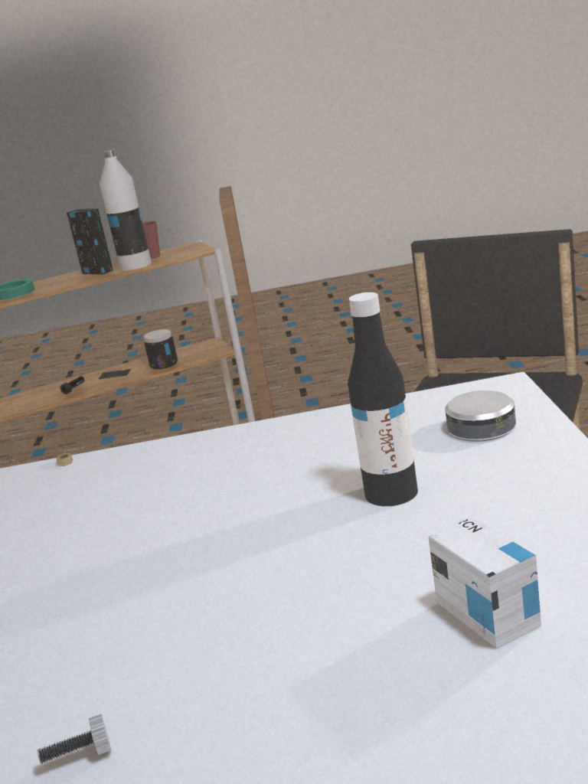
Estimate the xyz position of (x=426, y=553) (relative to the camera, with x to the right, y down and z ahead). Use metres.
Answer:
(0.130, 0.160, 0.886)

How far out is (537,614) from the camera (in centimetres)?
74.9

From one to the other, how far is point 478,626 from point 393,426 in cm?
26.0

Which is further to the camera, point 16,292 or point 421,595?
point 16,292

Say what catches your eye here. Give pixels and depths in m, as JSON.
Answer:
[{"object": "can", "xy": [480, 416], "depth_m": 1.082}, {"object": "nut", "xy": [64, 459], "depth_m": 1.234}]

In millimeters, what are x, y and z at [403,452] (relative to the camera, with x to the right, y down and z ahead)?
(117, 65, 967)

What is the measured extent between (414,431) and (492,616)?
0.447 meters

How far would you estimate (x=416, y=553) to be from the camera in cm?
89.0

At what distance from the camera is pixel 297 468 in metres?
1.111

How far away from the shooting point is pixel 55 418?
13.460 feet

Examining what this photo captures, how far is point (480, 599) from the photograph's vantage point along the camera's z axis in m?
0.735

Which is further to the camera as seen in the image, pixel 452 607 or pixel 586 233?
pixel 586 233

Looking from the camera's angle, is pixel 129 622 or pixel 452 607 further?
pixel 129 622

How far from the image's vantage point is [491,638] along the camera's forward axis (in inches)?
29.07

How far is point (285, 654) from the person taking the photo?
0.776 m

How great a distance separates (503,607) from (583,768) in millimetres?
145

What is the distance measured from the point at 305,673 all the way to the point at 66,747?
198 mm

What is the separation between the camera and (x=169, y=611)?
34.14 inches
